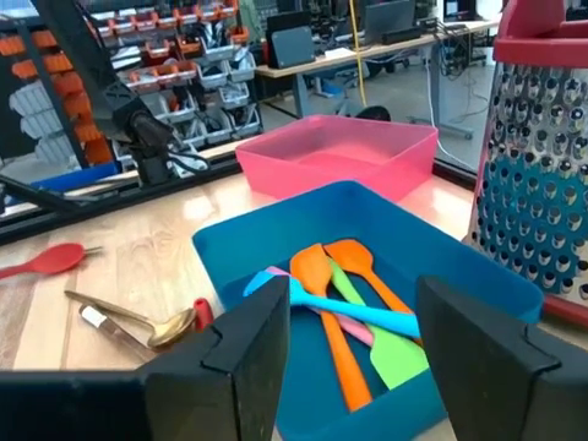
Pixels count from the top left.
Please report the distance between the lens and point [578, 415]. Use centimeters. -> 4.7
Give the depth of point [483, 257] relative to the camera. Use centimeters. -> 28.3
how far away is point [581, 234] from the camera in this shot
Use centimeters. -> 26.0
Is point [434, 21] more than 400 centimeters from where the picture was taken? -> No
